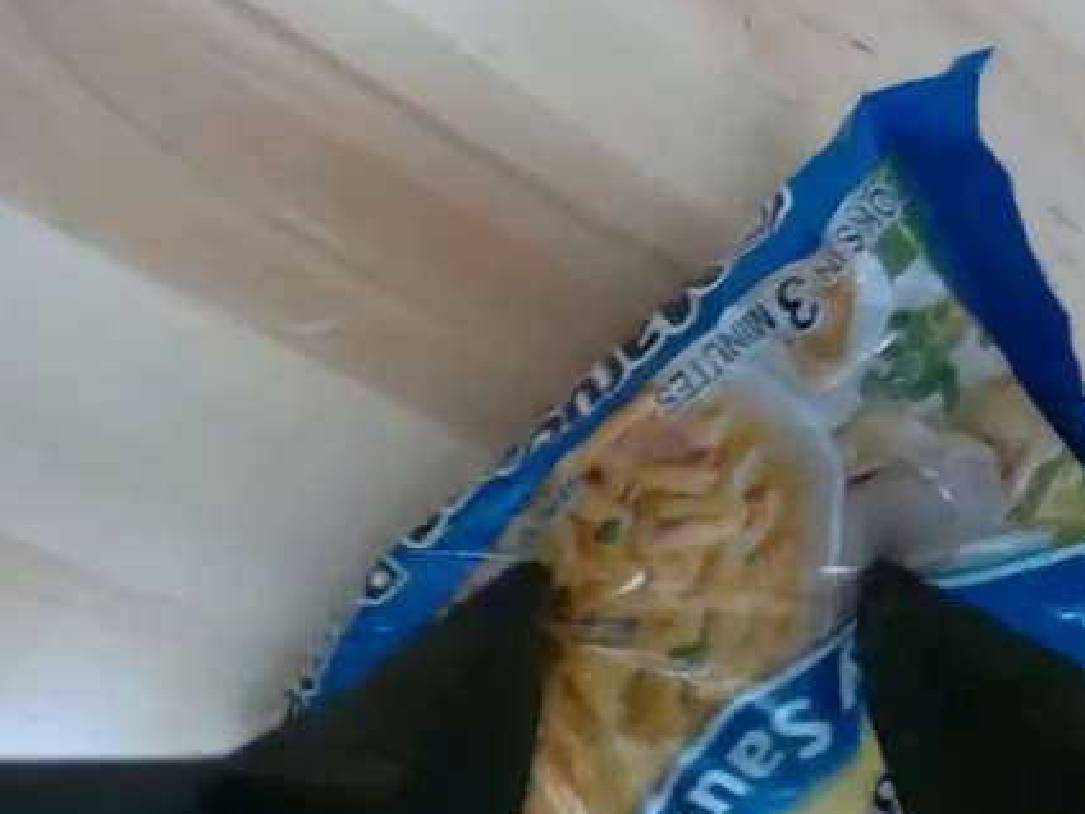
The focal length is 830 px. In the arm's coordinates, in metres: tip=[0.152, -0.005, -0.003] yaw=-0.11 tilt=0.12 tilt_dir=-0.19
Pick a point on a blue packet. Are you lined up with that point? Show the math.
Blue packet: pixel (820, 546)
Spot straight below the gripper: (706, 600)
Error right in the picture ≈ 0.011 m
Error up in the picture ≈ 0.013 m
Picture right, in the arm's axes = (cos(yaw), sin(yaw)) = (cos(-0.11), sin(-0.11)) = (0.994, -0.110)
Picture up, in the arm's axes = (-sin(yaw), cos(yaw)) = (0.110, 0.994)
Move = error right × picture right + error up × picture up = 0.011 × (0.994, -0.110) + 0.013 × (0.110, 0.994) = (0.012, 0.012) m
Target = tip + move = (0.152, -0.005) + (0.012, 0.012) = (0.164, 0.007) m
Distance to move = √(0.012² + 0.012²) = 0.017 m
Lined up (within 0.02 m)? 0.017 < 0.02, so yes
